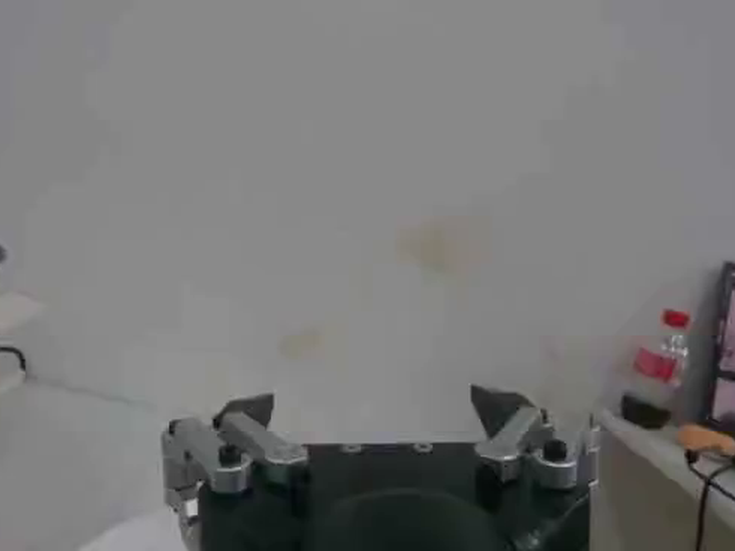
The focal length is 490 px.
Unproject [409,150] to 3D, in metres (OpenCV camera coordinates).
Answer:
(0.056, -0.168, 0.664)

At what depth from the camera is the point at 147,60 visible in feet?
2.044

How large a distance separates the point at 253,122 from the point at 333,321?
28.9cm

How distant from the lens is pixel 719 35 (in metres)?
0.683

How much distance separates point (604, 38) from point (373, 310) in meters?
0.484

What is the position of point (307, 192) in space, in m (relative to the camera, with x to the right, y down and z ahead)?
(-0.082, -0.112, 0.661)

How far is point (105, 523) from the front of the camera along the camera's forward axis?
43.9 centimetres

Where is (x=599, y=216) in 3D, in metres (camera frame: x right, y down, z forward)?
(0.328, -0.084, 0.701)

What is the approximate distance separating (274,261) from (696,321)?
2.072 feet

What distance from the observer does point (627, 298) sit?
0.722m

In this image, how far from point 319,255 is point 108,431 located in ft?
1.142

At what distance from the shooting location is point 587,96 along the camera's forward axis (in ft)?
2.217

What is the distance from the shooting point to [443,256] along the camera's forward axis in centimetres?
68.8

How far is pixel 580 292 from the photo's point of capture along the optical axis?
2.341ft

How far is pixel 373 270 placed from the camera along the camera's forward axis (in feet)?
2.239

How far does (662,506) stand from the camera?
759 millimetres

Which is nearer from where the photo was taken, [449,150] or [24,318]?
[24,318]

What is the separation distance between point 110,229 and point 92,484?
0.327 meters

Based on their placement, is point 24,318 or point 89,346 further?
point 89,346

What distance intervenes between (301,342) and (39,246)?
38.1 centimetres

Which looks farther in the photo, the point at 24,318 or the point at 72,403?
the point at 72,403
